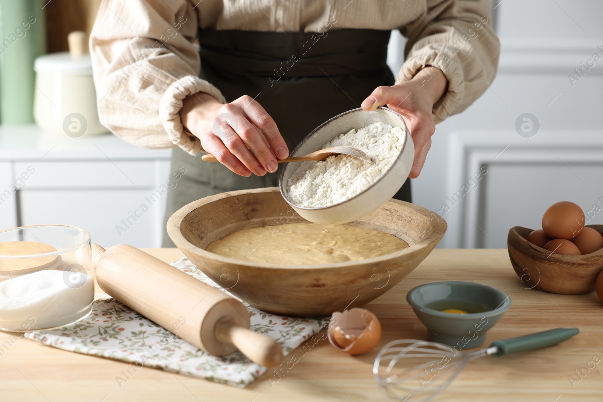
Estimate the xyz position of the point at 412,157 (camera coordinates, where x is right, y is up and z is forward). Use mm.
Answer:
(181, 71, 874)

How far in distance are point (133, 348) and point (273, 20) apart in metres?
0.83

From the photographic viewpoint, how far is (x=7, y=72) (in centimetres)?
214

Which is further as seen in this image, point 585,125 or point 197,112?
point 585,125

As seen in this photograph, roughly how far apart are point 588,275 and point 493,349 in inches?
12.9

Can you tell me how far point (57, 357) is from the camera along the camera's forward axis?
2.43 feet

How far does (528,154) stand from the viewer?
2.19m

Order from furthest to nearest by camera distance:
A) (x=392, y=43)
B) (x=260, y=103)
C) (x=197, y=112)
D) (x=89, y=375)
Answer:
(x=392, y=43) > (x=260, y=103) > (x=197, y=112) > (x=89, y=375)

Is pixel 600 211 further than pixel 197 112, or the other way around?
pixel 600 211

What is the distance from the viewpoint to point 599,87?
6.96 feet

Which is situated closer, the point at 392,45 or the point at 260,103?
the point at 260,103

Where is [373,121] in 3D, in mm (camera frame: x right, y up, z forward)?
(129, 144, 961)

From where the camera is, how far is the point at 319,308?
801mm

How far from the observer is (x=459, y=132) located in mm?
2176

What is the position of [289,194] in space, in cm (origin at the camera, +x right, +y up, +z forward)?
(-2, 1, 94)

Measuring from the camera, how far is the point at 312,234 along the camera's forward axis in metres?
1.02

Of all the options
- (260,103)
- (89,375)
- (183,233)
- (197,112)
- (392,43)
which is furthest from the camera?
(392,43)

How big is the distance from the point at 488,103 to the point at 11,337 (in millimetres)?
1887

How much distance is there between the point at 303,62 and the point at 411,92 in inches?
14.8

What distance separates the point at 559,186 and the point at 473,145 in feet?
1.36

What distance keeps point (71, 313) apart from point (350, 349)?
1.36 feet

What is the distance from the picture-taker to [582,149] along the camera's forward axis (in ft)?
7.13

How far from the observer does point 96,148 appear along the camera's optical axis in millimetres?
2021
